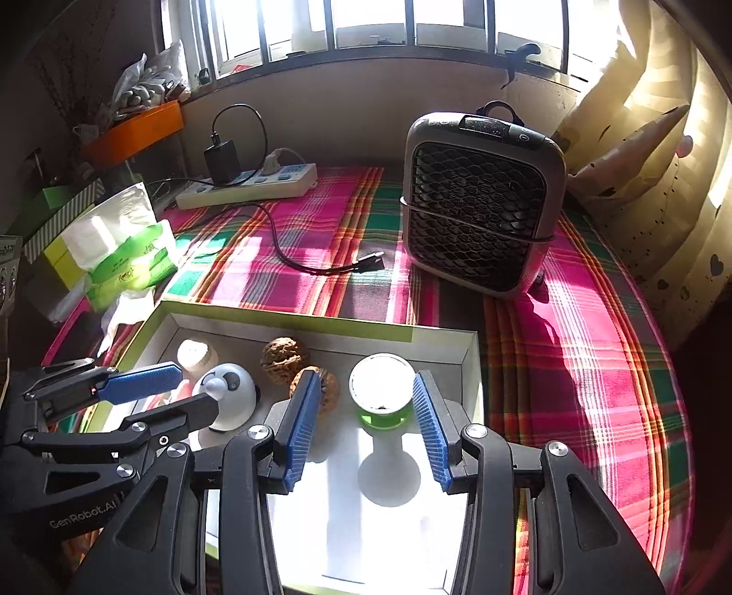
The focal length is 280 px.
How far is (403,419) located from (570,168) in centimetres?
43.8

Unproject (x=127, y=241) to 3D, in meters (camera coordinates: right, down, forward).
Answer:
(-0.286, -0.079, 0.244)

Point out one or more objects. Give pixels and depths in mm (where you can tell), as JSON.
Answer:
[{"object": "white power strip", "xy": [247, 187], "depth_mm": 367}, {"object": "loose black cable", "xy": [370, 264]}, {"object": "grey fan heater", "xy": [475, 201], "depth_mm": 167}, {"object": "crinkled green tissue pack", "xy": [128, 265], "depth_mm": 239}]

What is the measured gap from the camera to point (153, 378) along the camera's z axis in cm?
13.1

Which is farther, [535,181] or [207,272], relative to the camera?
[207,272]

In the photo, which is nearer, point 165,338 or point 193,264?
point 165,338

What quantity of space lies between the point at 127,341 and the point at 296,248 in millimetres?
208

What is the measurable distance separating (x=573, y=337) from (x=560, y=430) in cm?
8.4

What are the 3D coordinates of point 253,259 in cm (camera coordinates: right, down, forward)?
(-11.2, -4.9, 27.0)

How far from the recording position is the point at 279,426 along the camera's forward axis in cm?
8.2

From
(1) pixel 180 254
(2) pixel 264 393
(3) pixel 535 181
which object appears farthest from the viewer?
(1) pixel 180 254

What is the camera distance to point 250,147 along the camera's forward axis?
486mm

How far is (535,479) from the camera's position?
0.061 meters

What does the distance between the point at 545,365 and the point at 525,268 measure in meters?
0.071

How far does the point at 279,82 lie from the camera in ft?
1.280

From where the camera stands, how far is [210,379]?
0.505ft

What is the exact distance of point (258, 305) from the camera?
227mm

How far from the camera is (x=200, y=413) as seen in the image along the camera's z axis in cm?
11.8
